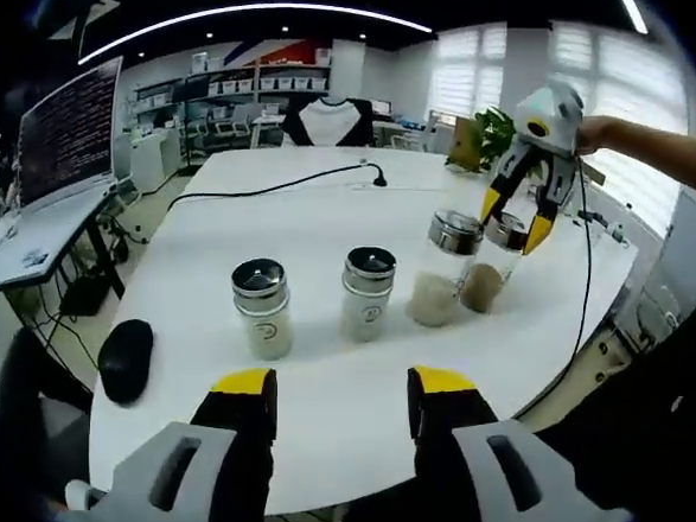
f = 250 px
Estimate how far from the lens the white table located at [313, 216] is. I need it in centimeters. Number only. 47.2
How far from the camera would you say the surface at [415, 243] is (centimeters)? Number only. 42.4
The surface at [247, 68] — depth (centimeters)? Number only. 340.0
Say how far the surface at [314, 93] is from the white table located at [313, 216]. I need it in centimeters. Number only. 471.5
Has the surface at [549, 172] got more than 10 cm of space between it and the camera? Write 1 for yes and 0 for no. 1
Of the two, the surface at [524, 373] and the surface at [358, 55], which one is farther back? surface at [358, 55]
